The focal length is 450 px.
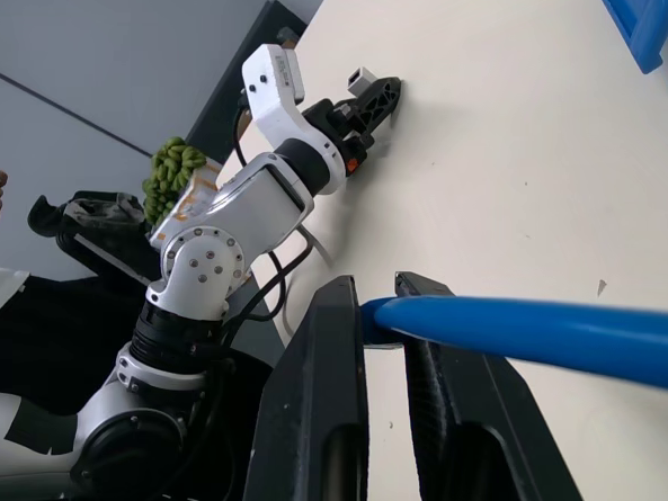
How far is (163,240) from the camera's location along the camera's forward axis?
295 millimetres

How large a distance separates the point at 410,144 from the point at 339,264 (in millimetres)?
105

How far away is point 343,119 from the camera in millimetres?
352

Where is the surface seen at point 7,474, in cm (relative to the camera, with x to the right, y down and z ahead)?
(-19.9, 13.7, 26.8)

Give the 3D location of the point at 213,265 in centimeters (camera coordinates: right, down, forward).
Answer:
(-8.0, 1.0, 29.5)

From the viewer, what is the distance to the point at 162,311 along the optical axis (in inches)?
11.66

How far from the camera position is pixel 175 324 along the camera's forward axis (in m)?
0.298

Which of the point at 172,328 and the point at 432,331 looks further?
the point at 172,328

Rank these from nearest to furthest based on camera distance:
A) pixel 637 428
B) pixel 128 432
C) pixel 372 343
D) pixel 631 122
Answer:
pixel 372 343
pixel 637 428
pixel 631 122
pixel 128 432

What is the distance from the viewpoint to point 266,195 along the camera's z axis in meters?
0.309

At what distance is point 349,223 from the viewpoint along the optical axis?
1.174 feet

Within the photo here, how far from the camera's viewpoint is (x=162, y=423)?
0.297 metres

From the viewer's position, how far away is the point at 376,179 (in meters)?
0.353

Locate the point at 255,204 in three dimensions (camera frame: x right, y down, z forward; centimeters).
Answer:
(-5.4, -3.2, 30.6)

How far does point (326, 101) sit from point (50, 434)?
1.010ft

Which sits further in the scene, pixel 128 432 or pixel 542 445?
pixel 128 432

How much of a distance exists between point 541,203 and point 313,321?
18.8 centimetres

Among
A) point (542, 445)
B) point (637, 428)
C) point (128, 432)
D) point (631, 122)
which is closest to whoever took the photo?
point (542, 445)

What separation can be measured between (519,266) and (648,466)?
3.83 inches

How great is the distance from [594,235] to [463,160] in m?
0.104

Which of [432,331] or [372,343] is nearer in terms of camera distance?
[432,331]

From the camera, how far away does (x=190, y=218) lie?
0.980 feet

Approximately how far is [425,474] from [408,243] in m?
0.227
